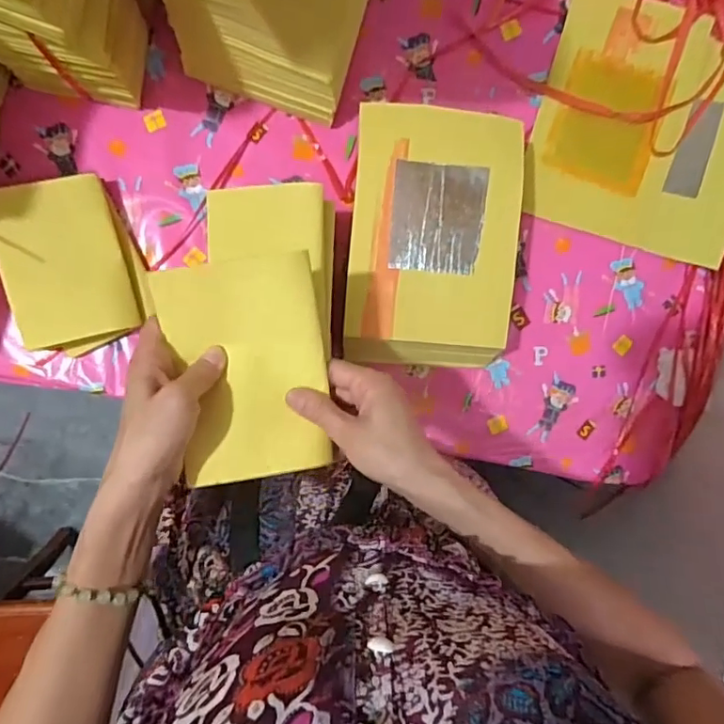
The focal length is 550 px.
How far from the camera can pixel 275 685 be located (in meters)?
0.22

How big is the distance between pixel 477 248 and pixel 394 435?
0.24 m

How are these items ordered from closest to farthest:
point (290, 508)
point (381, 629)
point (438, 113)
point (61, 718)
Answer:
point (381, 629) < point (61, 718) < point (290, 508) < point (438, 113)

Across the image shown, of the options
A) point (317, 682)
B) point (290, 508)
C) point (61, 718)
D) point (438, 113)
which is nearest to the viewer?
point (317, 682)

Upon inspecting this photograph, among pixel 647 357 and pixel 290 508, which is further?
pixel 647 357

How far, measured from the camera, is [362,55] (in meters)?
0.60

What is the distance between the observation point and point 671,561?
0.65 m

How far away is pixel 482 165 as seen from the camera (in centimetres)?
53.2

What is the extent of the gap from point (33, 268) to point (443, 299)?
405 millimetres

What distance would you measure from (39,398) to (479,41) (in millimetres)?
1240

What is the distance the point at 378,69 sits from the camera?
60.2cm

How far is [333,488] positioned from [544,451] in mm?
307

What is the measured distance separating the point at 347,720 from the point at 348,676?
0.065 feet

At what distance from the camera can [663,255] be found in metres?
0.64

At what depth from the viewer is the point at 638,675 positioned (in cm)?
35.7

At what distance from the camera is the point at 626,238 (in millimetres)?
640

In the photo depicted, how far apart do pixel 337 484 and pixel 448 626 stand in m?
0.19

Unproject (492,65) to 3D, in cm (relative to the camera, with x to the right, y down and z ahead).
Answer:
(14.3, -32.6, 61.2)

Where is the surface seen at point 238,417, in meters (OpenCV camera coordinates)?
(-0.093, 0.041, 0.405)

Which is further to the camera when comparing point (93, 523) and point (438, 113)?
point (438, 113)

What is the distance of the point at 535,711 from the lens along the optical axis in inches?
8.54

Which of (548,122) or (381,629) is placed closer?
(381,629)

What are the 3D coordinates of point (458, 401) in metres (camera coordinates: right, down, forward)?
(0.111, 0.046, 0.631)
